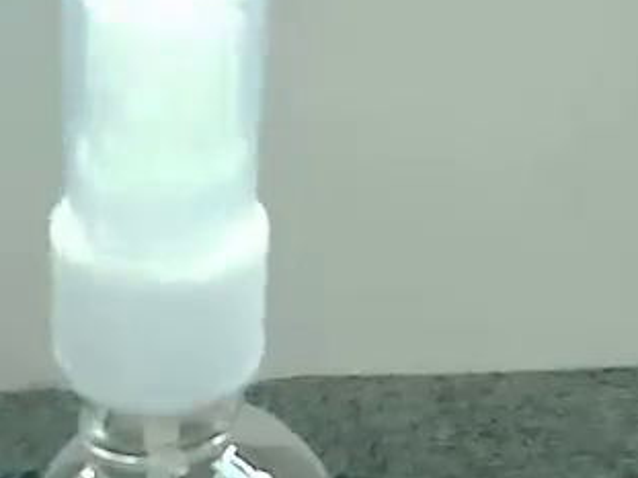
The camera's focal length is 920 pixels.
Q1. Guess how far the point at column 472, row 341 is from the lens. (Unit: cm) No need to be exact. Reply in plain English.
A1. From the lens, the point at column 472, row 341 is about 32 centimetres away.

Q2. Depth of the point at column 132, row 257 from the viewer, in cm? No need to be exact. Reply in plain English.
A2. The point at column 132, row 257 has a depth from the camera of 9 centimetres.

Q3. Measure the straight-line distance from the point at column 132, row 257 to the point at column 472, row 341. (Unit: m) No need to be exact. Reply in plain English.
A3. Taking depth into account, the point at column 132, row 257 and the point at column 472, row 341 are 0.24 metres apart.

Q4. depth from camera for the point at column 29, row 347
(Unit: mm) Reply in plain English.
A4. From where the picture was taken, the point at column 29, row 347 is about 346 millimetres away.

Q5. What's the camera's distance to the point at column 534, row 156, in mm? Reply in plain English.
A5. The estimated depth of the point at column 534, row 156 from the camera is 291 millimetres.

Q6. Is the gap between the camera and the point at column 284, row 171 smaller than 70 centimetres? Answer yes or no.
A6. yes

